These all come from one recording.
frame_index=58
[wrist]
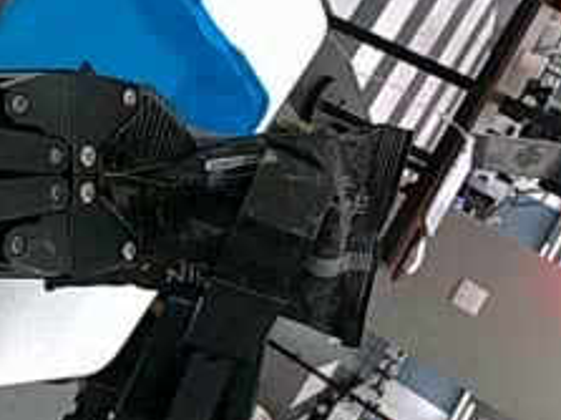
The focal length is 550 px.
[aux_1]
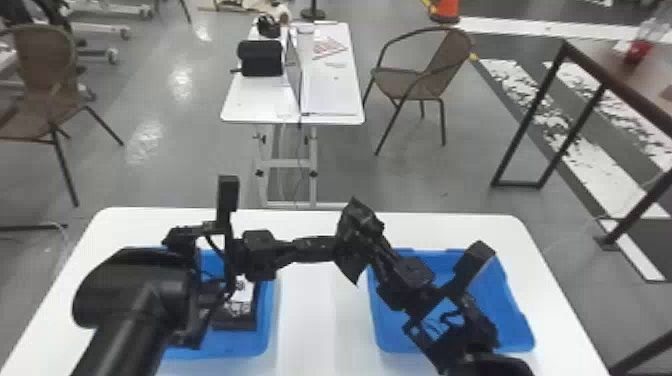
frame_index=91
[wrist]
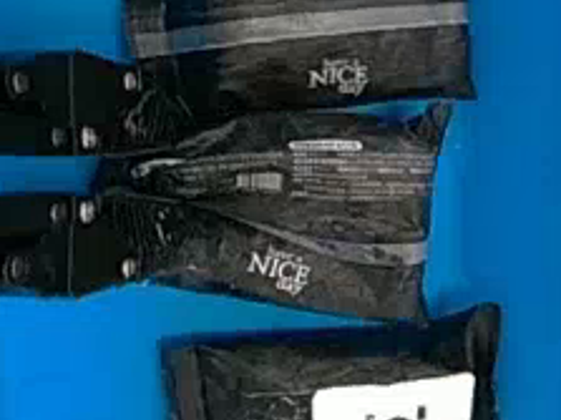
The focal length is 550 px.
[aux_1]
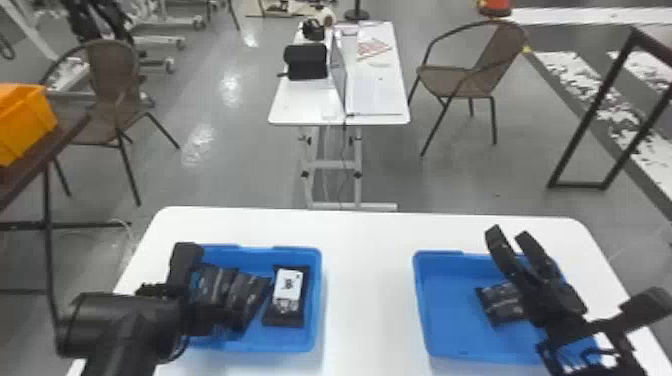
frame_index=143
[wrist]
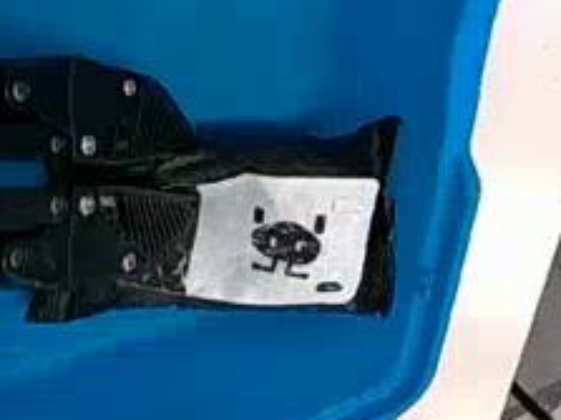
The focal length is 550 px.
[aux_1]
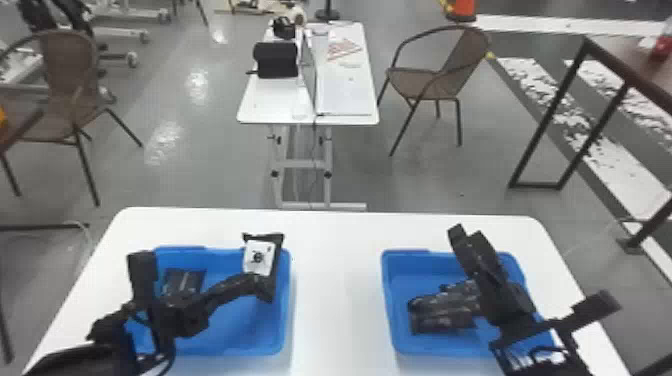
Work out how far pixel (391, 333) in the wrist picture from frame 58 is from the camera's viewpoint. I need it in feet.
7.7
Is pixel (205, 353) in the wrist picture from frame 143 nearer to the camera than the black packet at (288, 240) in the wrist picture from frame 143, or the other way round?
black packet at (288, 240) in the wrist picture from frame 143
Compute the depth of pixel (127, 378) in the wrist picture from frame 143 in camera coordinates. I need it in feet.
0.8
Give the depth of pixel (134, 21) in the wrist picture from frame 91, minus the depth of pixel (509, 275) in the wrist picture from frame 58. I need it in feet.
-6.7
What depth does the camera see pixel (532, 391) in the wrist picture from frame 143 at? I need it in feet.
8.1
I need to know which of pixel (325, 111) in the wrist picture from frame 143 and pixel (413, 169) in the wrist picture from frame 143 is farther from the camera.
pixel (325, 111) in the wrist picture from frame 143
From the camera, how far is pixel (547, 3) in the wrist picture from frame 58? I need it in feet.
4.5
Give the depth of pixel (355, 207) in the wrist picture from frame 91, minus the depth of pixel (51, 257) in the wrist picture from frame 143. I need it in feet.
0.1
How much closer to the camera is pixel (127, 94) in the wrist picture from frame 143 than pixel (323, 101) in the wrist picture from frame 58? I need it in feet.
9.2
